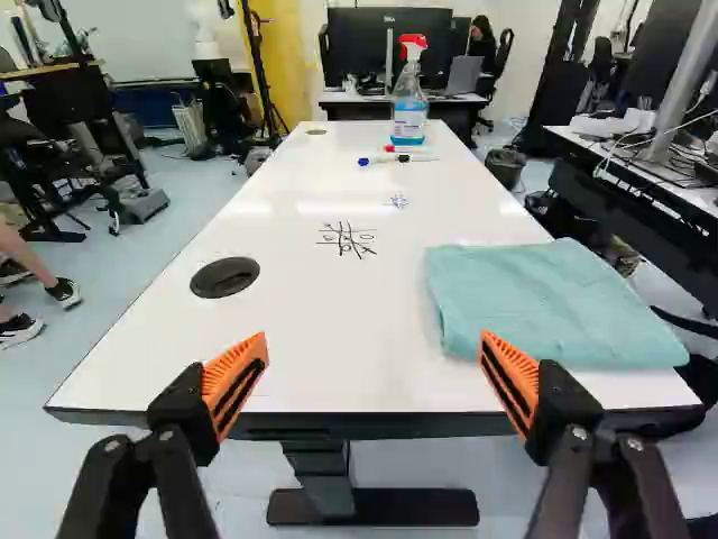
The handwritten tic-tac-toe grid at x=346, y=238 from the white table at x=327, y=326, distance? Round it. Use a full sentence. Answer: Between the handwritten tic-tac-toe grid at x=346, y=238 and the white table at x=327, y=326, the distance is 19 cm.
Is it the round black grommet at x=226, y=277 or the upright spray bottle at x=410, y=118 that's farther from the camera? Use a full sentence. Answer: Of the round black grommet at x=226, y=277 and the upright spray bottle at x=410, y=118, the one farther from the camera is the upright spray bottle.
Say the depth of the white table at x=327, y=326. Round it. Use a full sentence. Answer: The white table at x=327, y=326 sits 30 cm from the camera.
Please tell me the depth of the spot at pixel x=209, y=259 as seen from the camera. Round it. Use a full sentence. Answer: The spot at pixel x=209, y=259 appears at a camera distance of 40 cm.
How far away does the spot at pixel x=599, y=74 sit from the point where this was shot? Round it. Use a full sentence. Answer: The estimated depth of the spot at pixel x=599, y=74 from the camera is 320 cm.
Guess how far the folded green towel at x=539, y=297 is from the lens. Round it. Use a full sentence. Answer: The folded green towel at x=539, y=297 has a depth from the camera of 31 cm.
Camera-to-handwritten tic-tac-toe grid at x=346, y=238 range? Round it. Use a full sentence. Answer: The camera sees the handwritten tic-tac-toe grid at x=346, y=238 at a depth of 45 cm.
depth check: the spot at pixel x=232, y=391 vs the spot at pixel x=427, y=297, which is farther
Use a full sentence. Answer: Looking at the spot at pixel x=232, y=391 and the spot at pixel x=427, y=297, the one further back is the spot at pixel x=427, y=297.
